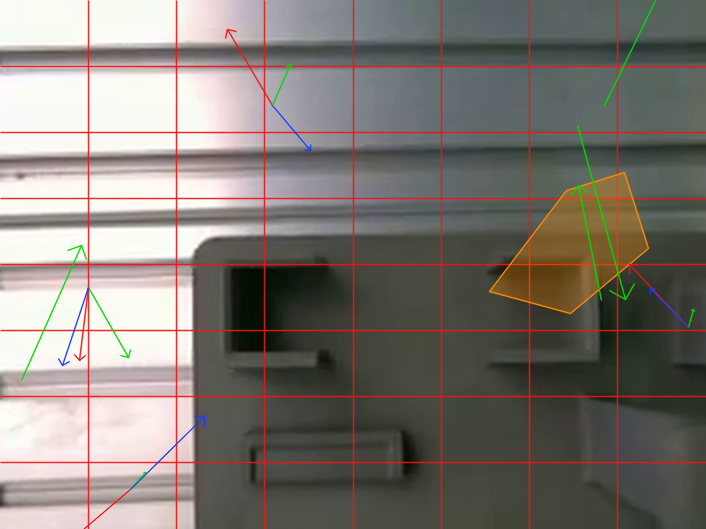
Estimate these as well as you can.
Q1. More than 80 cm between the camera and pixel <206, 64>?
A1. no

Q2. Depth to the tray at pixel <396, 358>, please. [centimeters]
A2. 36.8

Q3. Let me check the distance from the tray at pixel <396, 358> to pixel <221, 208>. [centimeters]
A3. 8.6

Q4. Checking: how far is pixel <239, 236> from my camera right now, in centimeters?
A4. 38.1

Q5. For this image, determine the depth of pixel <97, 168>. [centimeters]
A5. 38.5

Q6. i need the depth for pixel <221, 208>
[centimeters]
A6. 38.2

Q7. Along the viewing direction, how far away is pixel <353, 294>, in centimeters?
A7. 37.0

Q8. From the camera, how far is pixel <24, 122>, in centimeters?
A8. 38.5

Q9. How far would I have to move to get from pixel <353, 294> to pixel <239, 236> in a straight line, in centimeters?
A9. 4.8

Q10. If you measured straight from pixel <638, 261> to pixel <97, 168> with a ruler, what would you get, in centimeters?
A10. 20.5

